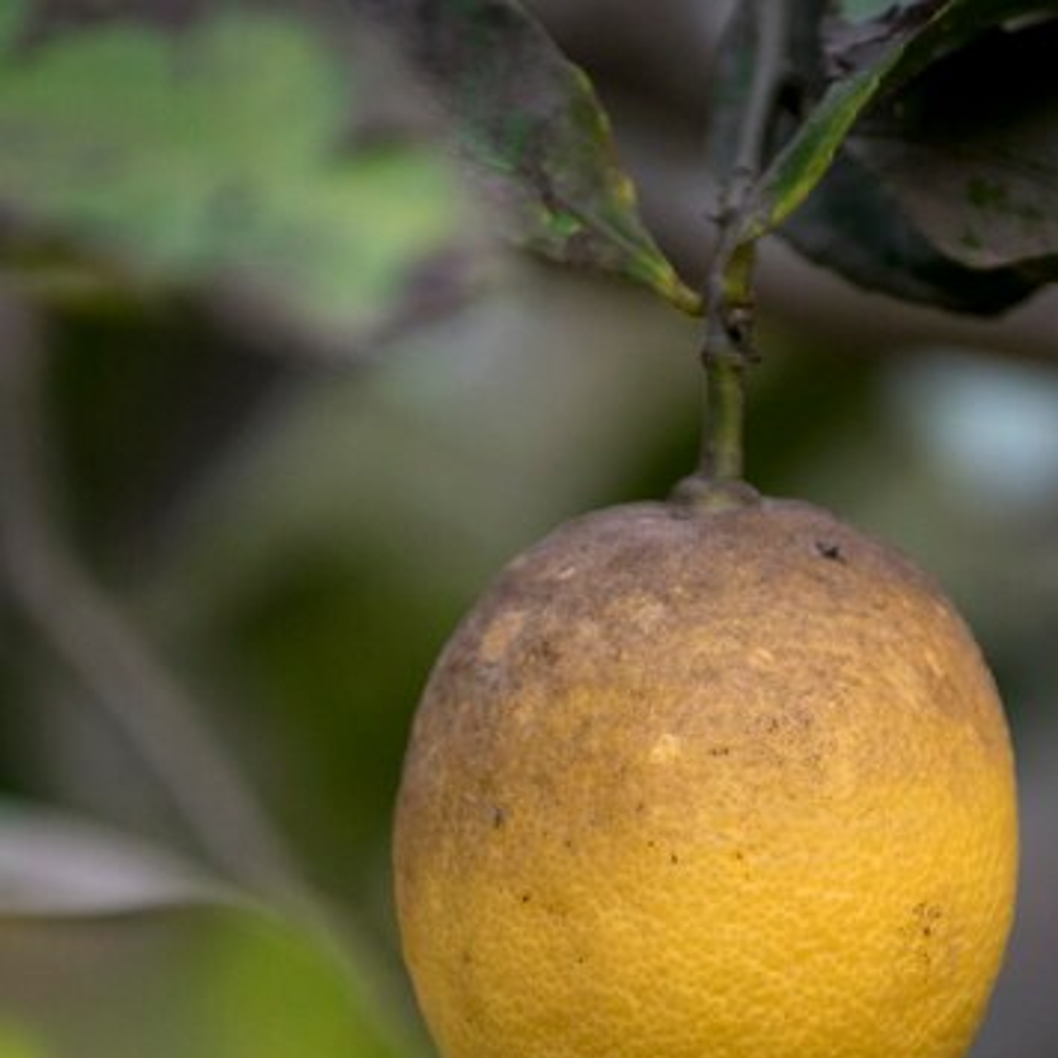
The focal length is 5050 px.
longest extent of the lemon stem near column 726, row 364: 1.0 in.
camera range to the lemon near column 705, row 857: 21.1 in.
